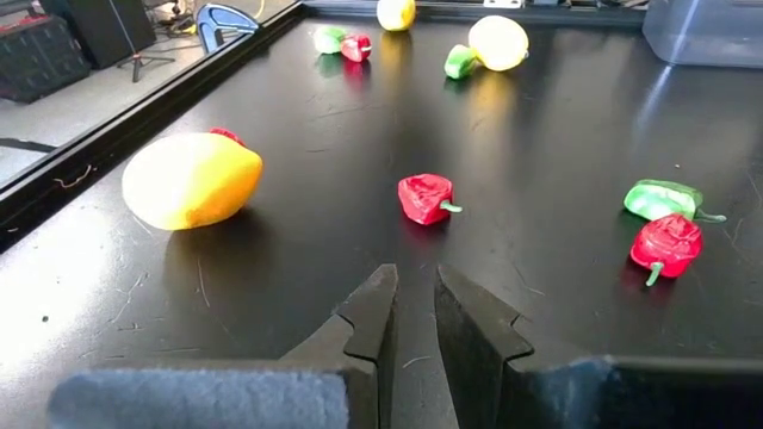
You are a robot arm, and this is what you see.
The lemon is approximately 56 mm in width.
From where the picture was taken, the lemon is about 221 mm away.
